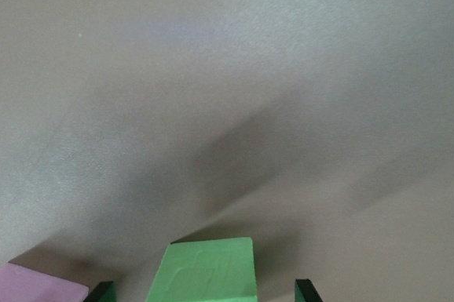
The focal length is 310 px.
Horizontal centring requires the pink block located at 19,298 to move toward the right.
The vertical direction in the image that takes the gripper toward the pink block located at 19,298 is down.
